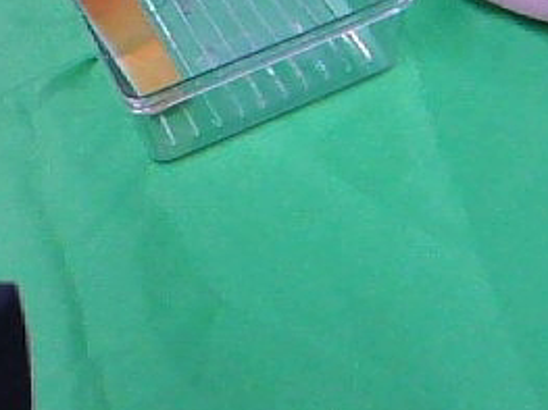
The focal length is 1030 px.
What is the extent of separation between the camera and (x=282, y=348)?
1.294ft

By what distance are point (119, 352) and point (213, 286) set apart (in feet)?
0.14

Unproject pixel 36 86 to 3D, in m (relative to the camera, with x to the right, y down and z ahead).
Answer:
(-0.110, -0.055, 0.479)

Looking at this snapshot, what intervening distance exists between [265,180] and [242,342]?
7.5 cm

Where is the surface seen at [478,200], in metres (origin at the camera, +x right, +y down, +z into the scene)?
(0.084, -0.002, 0.424)

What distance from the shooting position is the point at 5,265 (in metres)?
0.42

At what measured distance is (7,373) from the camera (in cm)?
11.5

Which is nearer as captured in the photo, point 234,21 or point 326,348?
point 326,348

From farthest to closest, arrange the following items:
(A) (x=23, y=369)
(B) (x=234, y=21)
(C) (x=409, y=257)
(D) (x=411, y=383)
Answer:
1. (B) (x=234, y=21)
2. (C) (x=409, y=257)
3. (D) (x=411, y=383)
4. (A) (x=23, y=369)

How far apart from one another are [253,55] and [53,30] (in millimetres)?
129

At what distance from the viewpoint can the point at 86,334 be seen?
0.40 metres

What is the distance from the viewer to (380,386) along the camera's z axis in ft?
1.26

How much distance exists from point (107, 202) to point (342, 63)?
11.9 cm

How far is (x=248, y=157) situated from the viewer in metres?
0.45

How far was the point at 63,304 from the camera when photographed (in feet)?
1.35

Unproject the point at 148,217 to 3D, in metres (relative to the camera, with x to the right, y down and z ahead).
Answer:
(-0.052, 0.005, 0.432)

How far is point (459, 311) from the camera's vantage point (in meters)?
0.40

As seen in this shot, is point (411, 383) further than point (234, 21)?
No

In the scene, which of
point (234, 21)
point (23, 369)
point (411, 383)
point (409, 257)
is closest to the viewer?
point (23, 369)

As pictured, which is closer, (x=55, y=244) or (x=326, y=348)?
(x=326, y=348)

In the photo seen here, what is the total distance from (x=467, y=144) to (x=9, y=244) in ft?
0.64

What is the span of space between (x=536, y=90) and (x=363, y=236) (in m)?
0.11

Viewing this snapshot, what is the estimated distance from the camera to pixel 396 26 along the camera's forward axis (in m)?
0.45
